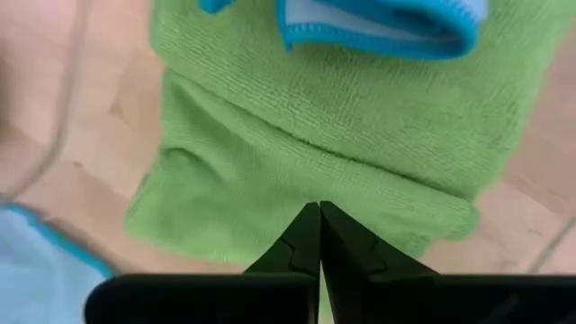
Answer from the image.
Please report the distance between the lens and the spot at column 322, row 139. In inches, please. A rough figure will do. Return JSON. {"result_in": 6}
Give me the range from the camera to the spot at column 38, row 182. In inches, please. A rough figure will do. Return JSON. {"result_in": 8}
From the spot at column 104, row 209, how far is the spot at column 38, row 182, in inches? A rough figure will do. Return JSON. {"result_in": 2}
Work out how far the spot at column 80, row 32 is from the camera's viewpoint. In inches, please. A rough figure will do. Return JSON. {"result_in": 7}
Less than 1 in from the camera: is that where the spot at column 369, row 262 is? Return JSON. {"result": false}
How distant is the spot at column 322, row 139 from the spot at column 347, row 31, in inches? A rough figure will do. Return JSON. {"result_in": 2}
